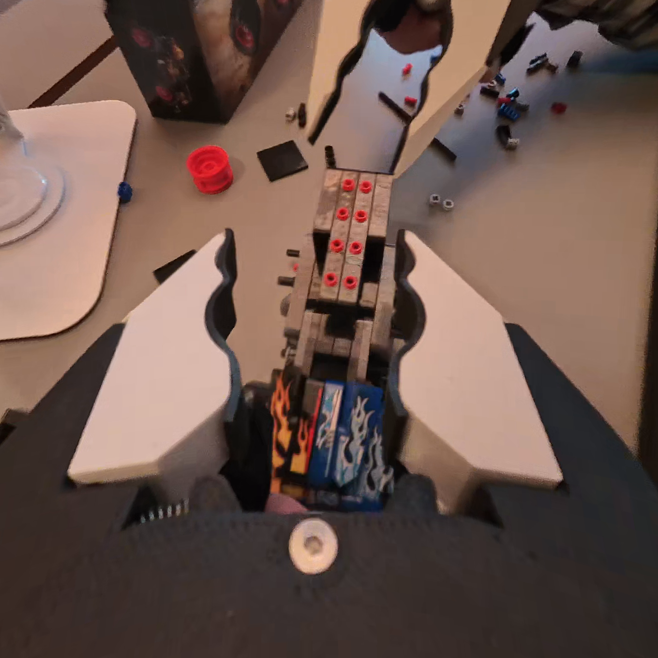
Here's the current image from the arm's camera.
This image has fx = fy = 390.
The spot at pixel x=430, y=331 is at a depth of 0.090 metres.
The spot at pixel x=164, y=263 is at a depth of 0.263 metres.
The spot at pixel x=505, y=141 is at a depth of 0.291 metres.
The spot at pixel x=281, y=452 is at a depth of 0.159 metres.
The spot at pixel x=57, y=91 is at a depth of 0.335 metres.
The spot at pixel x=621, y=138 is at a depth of 0.292 metres.
